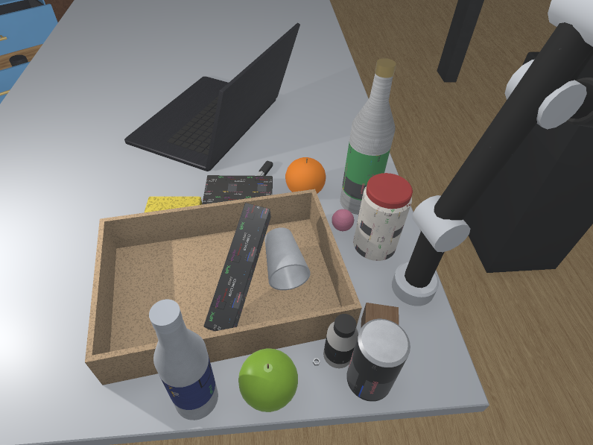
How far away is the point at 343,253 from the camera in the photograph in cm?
77.1

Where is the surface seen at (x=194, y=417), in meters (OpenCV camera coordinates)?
(-0.136, 0.260, 0.556)

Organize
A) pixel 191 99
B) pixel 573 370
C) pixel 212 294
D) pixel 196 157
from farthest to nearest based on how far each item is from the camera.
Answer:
pixel 573 370
pixel 191 99
pixel 196 157
pixel 212 294

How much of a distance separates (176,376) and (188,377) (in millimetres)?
14

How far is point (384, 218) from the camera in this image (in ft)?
2.215

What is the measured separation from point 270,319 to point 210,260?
0.528ft

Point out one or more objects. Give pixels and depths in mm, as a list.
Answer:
- jar [382, 216]: 672 mm
- ball [343, 220]: 778 mm
- bottle [340, 341]: 570 mm

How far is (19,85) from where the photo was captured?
1.127 metres

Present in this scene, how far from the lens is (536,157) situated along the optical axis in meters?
1.456

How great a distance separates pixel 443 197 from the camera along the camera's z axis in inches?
22.32

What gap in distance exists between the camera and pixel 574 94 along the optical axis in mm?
452

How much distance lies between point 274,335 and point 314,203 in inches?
10.42

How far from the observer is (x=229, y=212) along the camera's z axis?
0.758m

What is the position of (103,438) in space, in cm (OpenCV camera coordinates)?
(-25.3, 28.4, 54.7)

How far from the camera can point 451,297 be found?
1722mm

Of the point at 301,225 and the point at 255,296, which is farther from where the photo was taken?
the point at 301,225

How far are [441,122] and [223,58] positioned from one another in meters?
1.749

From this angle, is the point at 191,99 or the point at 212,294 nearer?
the point at 212,294
